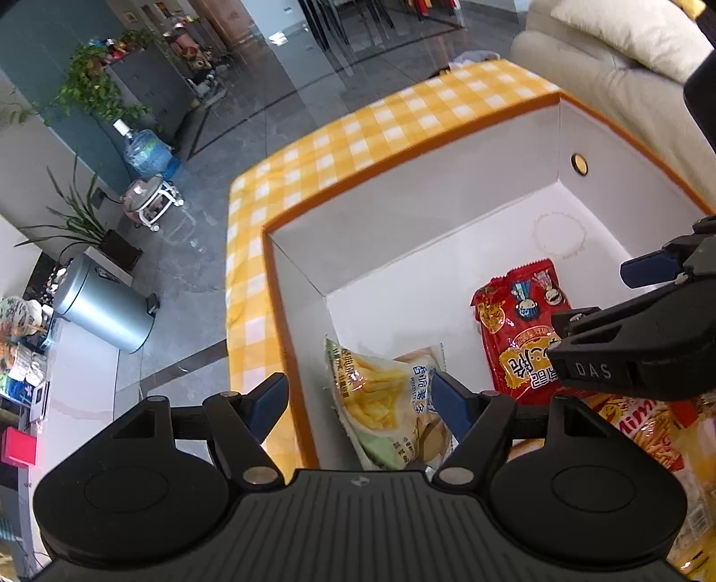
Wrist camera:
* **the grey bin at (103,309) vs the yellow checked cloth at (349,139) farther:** grey bin
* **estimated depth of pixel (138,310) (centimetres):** 108.9
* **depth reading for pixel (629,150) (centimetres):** 17.5
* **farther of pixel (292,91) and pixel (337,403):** pixel (292,91)
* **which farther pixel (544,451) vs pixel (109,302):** pixel (109,302)
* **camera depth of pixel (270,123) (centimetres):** 165.4
